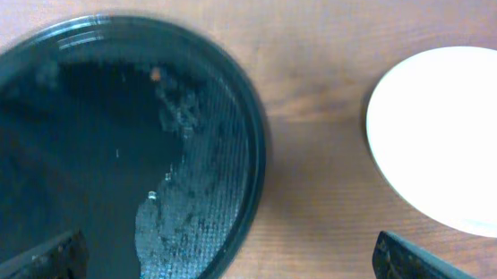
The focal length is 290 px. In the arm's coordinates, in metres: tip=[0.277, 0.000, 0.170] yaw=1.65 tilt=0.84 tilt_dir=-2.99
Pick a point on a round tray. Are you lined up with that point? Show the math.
Round tray: pixel (255, 169)
Going straight down, the gripper lands at: (241, 269)
Error right in the image: about 0.014 m
Error up in the image: about 0.090 m
Image right, in the arm's axes = (cos(yaw), sin(yaw)) = (cos(1.65), sin(1.65)) = (-0.079, 0.997)
Image up, in the arm's axes = (-sin(yaw), cos(yaw)) = (-0.997, -0.079)
Move = error right * image right + error up * image up = 0.014 * (-0.079, 0.997) + 0.090 * (-0.997, -0.079) = (-0.091, 0.007) m
Target = tip + move = (0.277, 0.000) + (-0.091, 0.007) = (0.186, 0.007) m
Length of the move = sqrt((-0.091)^2 + 0.007^2) = 0.091 m
Lined up (within 0.02 m)? 0.091 >= 0.02, so no
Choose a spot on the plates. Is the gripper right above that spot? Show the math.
Plates: pixel (444, 132)
Going straight down, the gripper lands at: (241, 269)
Error right in the image: about 0.206 m
Error up in the image: about 0.129 m
Image right, in the arm's axes = (cos(yaw), sin(yaw)) = (cos(1.65), sin(1.65)) = (-0.079, 0.997)
Image up, in the arm's axes = (-sin(yaw), cos(yaw)) = (-0.997, -0.079)
Move = error right * image right + error up * image up = 0.206 * (-0.079, 0.997) + 0.129 * (-0.997, -0.079) = (-0.145, 0.195) m
Target = tip + move = (0.277, 0.000) + (-0.145, 0.195) = (0.132, 0.195) m
Length of the move = sqrt((-0.145)^2 + 0.195^2) = 0.243 m
Lined up (within 0.02 m)? 0.243 >= 0.02, so no
